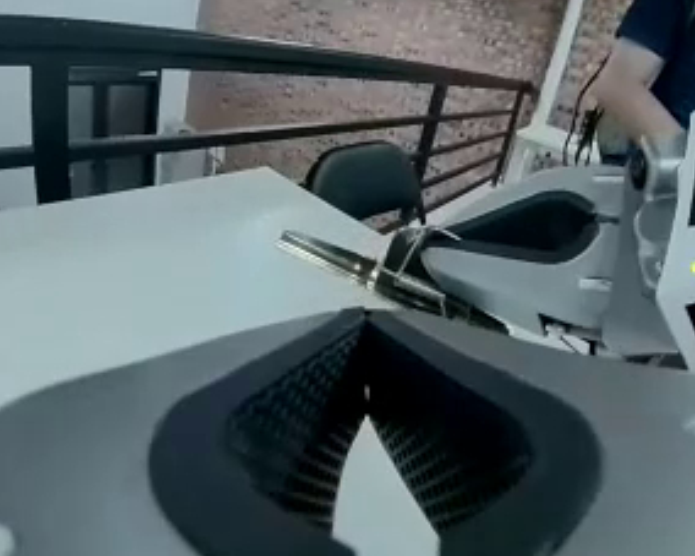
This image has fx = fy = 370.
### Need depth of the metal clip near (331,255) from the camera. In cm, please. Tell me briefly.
The metal clip near (331,255) lies at roughly 24 centimeters from the camera.

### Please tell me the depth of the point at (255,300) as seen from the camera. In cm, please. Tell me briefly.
Seen from the camera, the point at (255,300) lies at a depth of 41 centimeters.

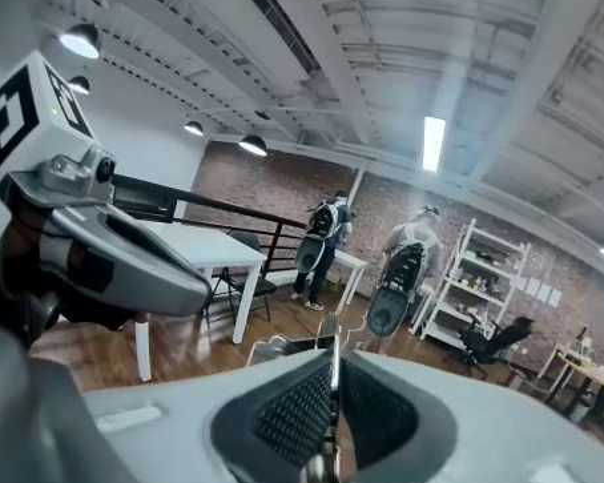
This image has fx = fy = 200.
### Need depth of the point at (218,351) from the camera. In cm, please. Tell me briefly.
The point at (218,351) lies at roughly 135 centimeters from the camera.

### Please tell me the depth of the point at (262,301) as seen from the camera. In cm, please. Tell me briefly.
Seen from the camera, the point at (262,301) lies at a depth of 235 centimeters.

